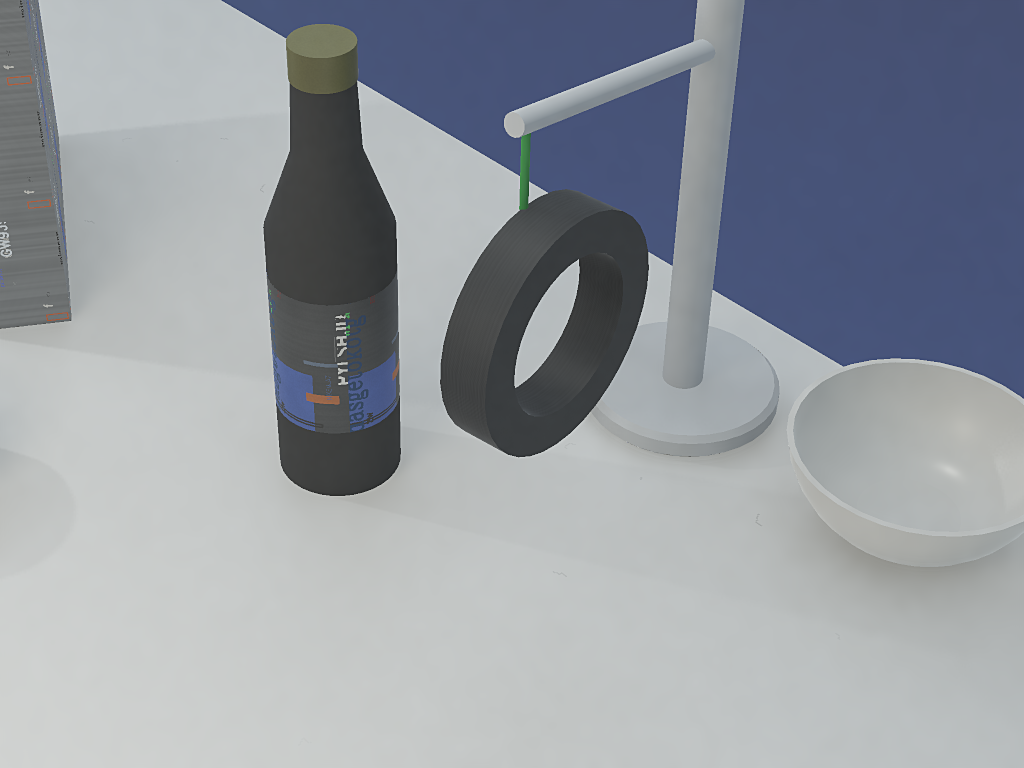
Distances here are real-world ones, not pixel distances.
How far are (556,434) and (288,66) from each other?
196 mm

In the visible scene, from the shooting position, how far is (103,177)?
1.122m

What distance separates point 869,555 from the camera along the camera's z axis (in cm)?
88.1

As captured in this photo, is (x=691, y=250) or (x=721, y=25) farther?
(x=691, y=250)

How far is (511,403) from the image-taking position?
77.6cm

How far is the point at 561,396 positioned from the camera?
82.0 centimetres

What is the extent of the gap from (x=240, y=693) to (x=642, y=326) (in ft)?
1.027

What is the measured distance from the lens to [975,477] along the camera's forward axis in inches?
35.85

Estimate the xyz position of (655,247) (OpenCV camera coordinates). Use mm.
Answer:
(188, -179, 2441)

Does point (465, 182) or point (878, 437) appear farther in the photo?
point (465, 182)

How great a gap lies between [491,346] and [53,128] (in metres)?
0.449

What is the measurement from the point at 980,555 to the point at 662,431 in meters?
0.169

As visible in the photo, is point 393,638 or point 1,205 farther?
point 1,205

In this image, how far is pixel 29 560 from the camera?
865 millimetres

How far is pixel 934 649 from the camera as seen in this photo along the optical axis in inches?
32.86

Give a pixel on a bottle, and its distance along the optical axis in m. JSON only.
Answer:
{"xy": [332, 282], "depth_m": 0.825}

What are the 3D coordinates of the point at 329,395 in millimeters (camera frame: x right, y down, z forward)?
(-85, 5, 865)

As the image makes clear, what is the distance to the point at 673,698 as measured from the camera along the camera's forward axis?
0.808 m
